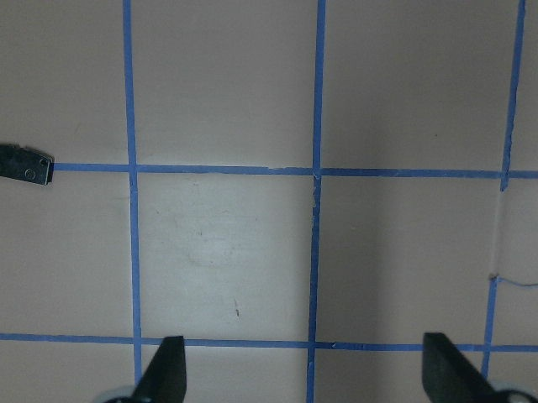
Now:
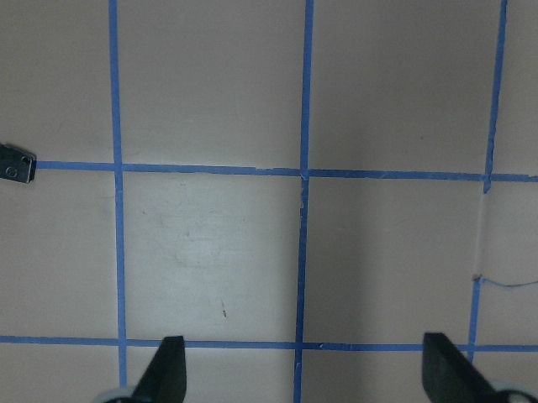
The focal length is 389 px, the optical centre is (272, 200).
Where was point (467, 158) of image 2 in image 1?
[483, 155]
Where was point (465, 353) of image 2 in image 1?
[480, 353]
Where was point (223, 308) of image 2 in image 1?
[236, 307]
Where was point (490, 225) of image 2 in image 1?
[507, 223]
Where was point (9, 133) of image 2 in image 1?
[27, 136]
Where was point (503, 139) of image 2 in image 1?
[520, 136]
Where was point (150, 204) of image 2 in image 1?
[163, 204]
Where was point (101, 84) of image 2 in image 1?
[115, 86]
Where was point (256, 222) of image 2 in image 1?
[269, 222]
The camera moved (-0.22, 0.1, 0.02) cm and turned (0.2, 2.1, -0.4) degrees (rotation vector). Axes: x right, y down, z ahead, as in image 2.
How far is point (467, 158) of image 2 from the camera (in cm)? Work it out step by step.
Same point in image 1: (483, 155)
Lens distortion: small
Without the rotation = (483, 155) rotated by (-0.2, -2.1, 0.4) degrees = (465, 159)
Shift in x = 465 - 467 = -2 px, too small to triangulate
Estimated depth ≈ 50.2 cm
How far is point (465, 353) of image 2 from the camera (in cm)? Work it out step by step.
Same point in image 1: (480, 353)
Lens distortion: small
Without the rotation = (480, 353) rotated by (-0.2, -2.1, 0.4) degrees = (461, 353)
Shift in x = 461 - 465 = -4 px, too small to triangulate
Estimated depth ≈ 54.0 cm
